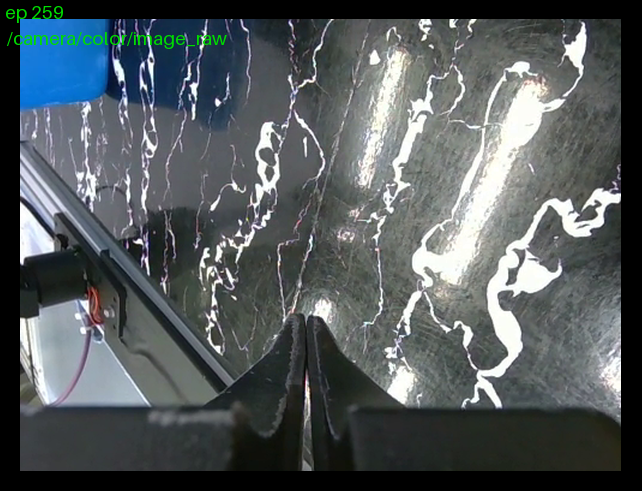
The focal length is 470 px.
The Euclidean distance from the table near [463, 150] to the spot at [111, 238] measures 424mm.
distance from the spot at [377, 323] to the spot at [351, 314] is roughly 18mm
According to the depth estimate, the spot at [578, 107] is 172mm from the camera.
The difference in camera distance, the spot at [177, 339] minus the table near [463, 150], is 240mm.
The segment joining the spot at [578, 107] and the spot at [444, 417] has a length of 173mm.
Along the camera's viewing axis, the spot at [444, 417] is 34mm out.
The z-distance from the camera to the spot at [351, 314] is 273mm.
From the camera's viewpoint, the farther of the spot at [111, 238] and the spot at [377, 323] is the spot at [111, 238].
